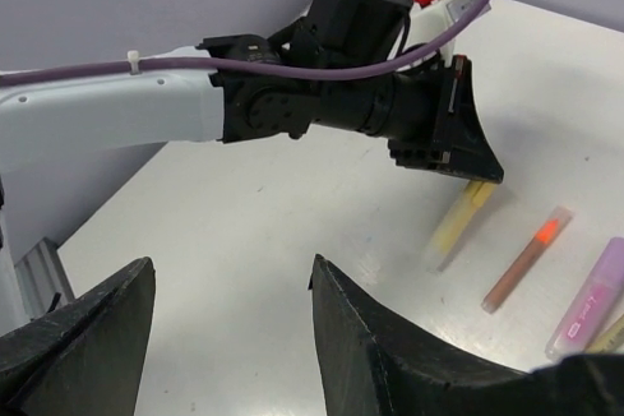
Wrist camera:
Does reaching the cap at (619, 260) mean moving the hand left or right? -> For the cap at (619, 260), it's right.
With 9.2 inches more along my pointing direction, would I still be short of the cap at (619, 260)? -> no
